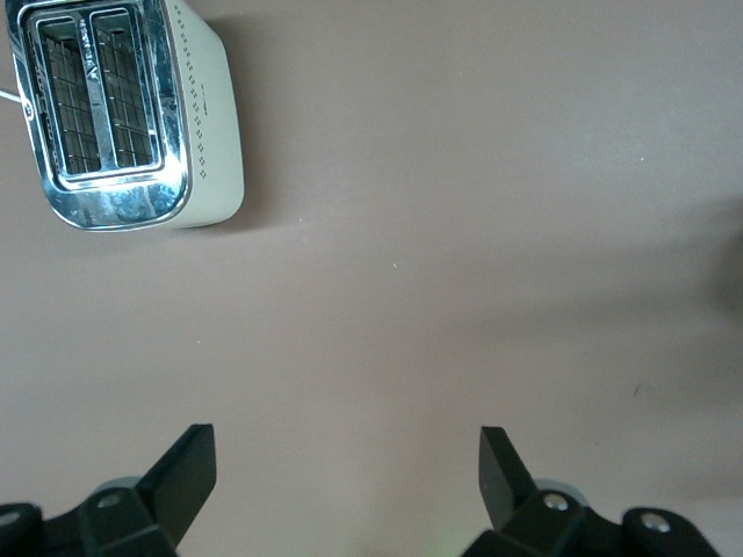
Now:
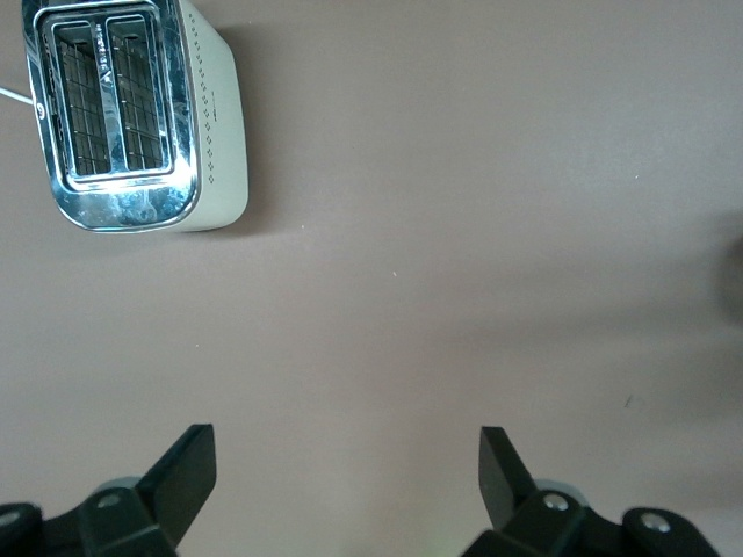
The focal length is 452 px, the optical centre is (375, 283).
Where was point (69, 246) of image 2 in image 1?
[68, 246]
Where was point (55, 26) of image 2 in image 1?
[39, 22]
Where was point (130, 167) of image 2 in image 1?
[121, 164]
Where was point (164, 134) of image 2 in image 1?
[152, 129]
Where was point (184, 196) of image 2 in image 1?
[175, 192]
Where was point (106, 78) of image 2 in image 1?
[92, 74]
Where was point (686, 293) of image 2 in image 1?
[695, 277]
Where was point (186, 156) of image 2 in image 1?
[176, 151]
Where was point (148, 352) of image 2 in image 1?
[150, 349]
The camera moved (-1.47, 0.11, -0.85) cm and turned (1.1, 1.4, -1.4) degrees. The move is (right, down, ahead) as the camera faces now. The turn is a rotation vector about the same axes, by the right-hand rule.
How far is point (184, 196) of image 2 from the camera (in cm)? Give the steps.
Match in image 1: (175, 192)
Lens distortion: small
With the camera's turn undone = (175, 192) rotated by (-1.1, -1.4, 1.4) degrees = (165, 195)
Disparity in x = 165 - 184 = -19 px
Pixels from centre = 165 - 375 = -210 px
Depth = (focal length · move right - pixels from centre · move ahead) / disparity = (452 · (-1.47) - (-210) · (-0.85)) / (-19) = (-664.44 - 178.5) / (-19) = -842.94 / (-19) = 44.4 cm
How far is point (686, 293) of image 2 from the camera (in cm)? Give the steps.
Match in image 1: (695, 277)
Lens distortion: small
With the camera's turn undone = (695, 277) rotated by (-1.1, -1.4, 1.4) degrees = (679, 293)
Disparity in x = 679 - 686 = -7 px, too small to triangulate
Depth ≈ 60.2 cm
